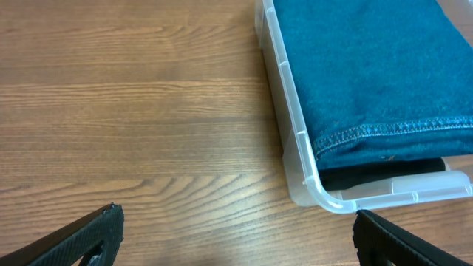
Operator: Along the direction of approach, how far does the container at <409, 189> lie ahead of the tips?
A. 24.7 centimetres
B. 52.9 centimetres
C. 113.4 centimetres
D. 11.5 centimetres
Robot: D.
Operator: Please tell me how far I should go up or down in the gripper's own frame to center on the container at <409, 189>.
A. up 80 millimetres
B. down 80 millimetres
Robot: B.
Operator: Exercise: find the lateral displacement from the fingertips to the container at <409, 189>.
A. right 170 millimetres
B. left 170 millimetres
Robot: A.
